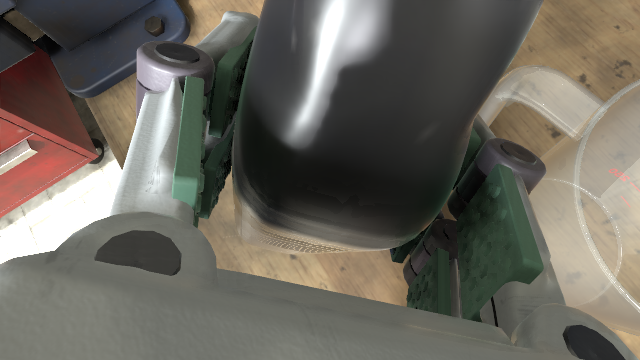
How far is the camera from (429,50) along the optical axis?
0.198 feet

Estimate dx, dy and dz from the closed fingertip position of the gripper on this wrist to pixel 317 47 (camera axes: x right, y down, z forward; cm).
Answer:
(-0.3, -0.5, -6.6)

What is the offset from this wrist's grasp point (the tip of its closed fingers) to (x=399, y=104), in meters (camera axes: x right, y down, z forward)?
(0.011, 0.003, -0.063)

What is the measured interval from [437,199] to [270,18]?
5.2cm

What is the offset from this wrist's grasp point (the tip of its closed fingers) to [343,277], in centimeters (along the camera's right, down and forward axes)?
(1.6, 9.3, 16.2)

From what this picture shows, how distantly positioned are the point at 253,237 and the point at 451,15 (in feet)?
0.378

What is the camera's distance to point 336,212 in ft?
0.254

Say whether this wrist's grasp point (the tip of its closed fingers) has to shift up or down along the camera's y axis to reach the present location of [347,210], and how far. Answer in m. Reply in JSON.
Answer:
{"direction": "down", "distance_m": 0.023}

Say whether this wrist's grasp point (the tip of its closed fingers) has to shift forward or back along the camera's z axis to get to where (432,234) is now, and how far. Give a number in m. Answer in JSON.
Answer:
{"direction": "back", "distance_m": 0.019}

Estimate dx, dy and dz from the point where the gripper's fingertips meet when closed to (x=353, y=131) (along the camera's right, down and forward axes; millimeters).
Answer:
(3, 8, -61)

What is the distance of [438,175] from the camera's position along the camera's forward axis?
0.075 m

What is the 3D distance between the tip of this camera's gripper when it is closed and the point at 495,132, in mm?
232

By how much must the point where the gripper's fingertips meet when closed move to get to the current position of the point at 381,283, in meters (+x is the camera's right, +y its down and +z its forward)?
(0.045, 0.096, 0.158)

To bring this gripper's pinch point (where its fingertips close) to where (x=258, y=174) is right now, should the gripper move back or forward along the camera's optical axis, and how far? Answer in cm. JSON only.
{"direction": "back", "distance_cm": 5.2}

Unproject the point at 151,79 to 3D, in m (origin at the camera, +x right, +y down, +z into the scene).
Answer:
(-0.034, -0.020, 0.076)

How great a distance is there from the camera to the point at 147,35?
348 mm

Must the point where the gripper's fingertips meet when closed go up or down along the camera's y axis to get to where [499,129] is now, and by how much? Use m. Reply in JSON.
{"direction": "up", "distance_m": 0.025}

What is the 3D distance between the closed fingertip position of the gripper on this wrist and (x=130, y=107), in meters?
0.287

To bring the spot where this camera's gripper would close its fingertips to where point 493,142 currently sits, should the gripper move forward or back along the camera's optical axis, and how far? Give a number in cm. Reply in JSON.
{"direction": "back", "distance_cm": 3.4}

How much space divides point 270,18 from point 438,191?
0.167 ft
